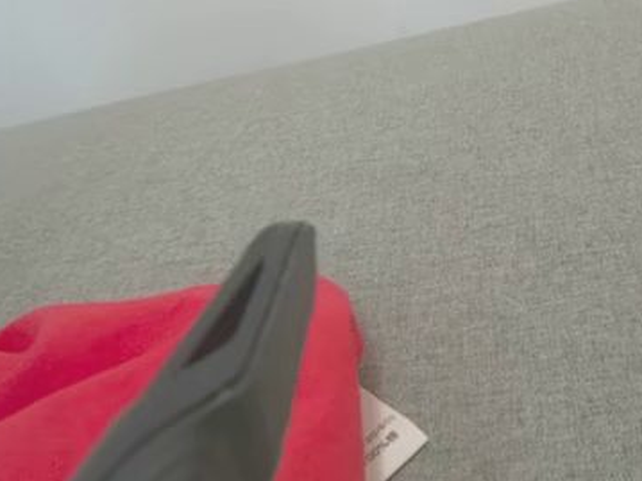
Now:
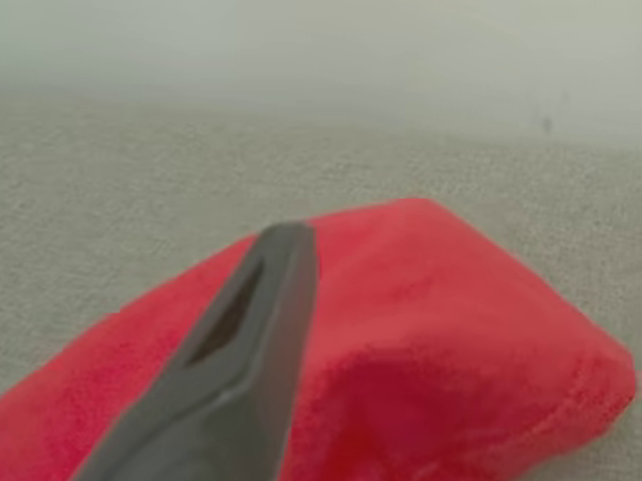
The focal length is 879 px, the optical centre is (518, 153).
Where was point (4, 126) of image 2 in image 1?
[20, 129]
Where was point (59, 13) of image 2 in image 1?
[34, 106]
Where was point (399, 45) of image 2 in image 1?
[304, 43]
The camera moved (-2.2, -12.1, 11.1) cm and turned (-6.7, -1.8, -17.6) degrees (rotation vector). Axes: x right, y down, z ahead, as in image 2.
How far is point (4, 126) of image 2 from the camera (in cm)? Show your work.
Same point in image 1: (20, 129)
Lens distortion: small
With the camera's turn undone = (20, 129) rotated by (6.7, 1.8, 17.6) degrees = (92, -118)
Parallax in y = -118 − 126 = -244 px
Pixels from centre = -118 − 153 = -271 px
Depth = (focal length × move down − pixels from centre × move ahead) ÷ parallax = (879 × (-12.1) − (-271) × 11.1) ÷ (-244) = (-10635.9 − (-3008.1)) ÷ (-244) = -7627.8 ÷ (-244) = 31.3 cm
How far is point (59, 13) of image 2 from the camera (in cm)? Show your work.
Same point in image 1: (34, 106)
Lens distortion: small
With the camera's turn undone = (34, 106) rotated by (6.7, 1.8, 17.6) degrees = (111, -137)
Parallax in y = -137 − 13 = -150 px
Pixels from centre = -137 − 153 = -290 px
Depth = (focal length × move down − pixels from centre × move ahead) ÷ parallax = (879 × (-12.1) − (-290) × 11.1) ÷ (-150) = (-10635.9 − (-3219)) ÷ (-150) = -7416.9 ÷ (-150) = 49.4 cm
